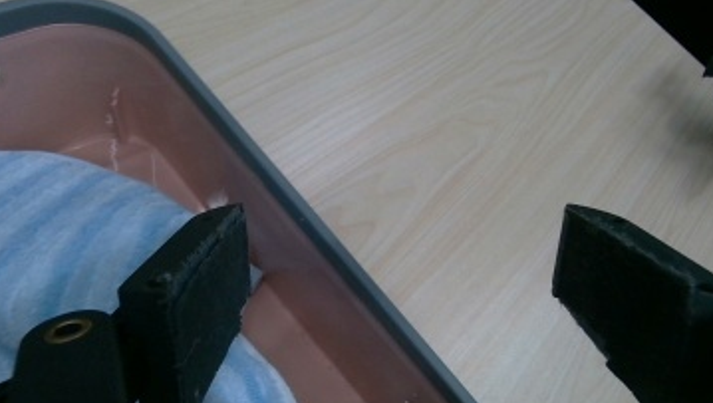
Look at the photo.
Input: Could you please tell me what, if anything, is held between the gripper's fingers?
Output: Nothing appears to be held.
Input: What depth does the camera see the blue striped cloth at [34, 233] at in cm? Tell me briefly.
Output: 18.2 cm.
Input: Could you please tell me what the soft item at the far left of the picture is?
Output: A blue and white striped cloth.
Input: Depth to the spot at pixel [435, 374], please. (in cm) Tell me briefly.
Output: Maybe 15.5 cm.
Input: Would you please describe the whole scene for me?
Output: A pinkish-brown bin with a grey rim sits on a light wood-grain surface, with a blue and white striped cloth inside it. Two black gripper fingers reach in from the lower left and the right, and a dark object is partly visible in the top right corner.
